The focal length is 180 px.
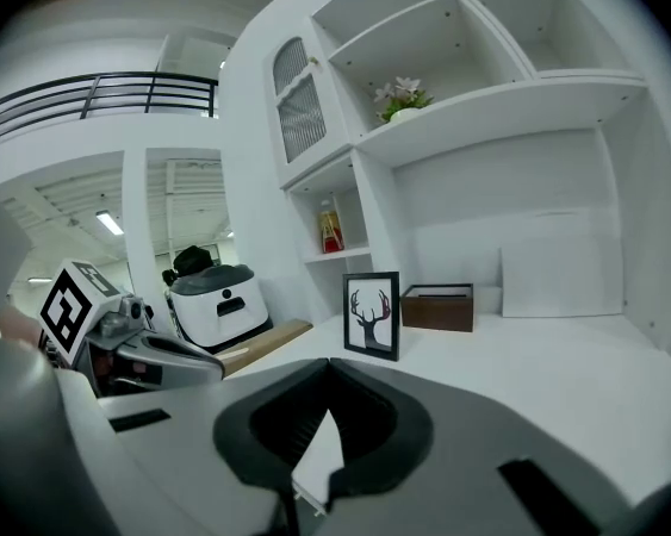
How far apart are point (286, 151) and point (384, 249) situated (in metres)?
0.442

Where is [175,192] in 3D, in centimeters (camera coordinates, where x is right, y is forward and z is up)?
(-251.2, 216.2, 121.5)

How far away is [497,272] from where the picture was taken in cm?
42.7

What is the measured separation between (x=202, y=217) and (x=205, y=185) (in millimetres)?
1209

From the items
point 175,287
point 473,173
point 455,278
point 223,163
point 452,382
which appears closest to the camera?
point 452,382

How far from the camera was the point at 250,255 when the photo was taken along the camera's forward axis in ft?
4.771

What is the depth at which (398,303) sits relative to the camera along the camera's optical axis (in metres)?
0.376

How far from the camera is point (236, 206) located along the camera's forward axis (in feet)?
4.843

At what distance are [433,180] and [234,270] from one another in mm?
1082

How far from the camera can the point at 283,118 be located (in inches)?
19.54

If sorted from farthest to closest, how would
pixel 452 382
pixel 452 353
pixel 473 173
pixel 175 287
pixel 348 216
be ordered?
pixel 175 287 > pixel 348 216 > pixel 473 173 > pixel 452 353 > pixel 452 382

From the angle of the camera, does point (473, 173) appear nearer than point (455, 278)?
Yes

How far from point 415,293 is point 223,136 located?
2.266 meters

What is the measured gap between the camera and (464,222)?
468mm

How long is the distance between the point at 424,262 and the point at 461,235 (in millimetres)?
149

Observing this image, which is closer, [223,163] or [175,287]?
[175,287]

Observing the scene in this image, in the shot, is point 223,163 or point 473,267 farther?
point 223,163

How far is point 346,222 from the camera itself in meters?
0.728

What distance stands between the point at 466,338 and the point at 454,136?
0.511 meters

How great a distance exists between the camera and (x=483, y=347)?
32.2 cm

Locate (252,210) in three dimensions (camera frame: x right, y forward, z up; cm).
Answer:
(-64.0, 128.0, 44.8)

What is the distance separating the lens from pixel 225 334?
860 mm

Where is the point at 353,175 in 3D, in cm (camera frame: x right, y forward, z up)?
(5.7, 53.5, 29.3)
